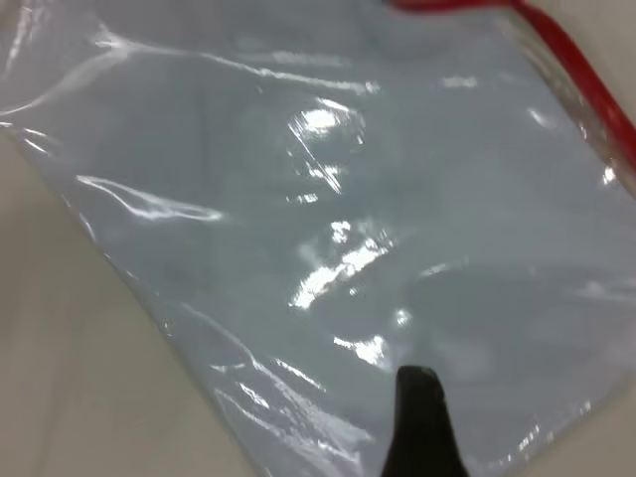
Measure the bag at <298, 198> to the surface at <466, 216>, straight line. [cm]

approx. 8.5 centimetres

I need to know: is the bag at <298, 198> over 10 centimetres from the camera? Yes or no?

yes

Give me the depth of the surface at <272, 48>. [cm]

approx. 32.2 centimetres

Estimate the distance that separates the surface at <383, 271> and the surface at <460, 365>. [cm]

approx. 5.8 centimetres

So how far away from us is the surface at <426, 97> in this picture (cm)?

approx. 30.8 centimetres

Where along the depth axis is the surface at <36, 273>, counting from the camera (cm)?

approx. 32.6 centimetres

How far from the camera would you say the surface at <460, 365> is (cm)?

approx. 29.0 centimetres

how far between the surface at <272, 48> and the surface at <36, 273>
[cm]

approx. 17.4 centimetres

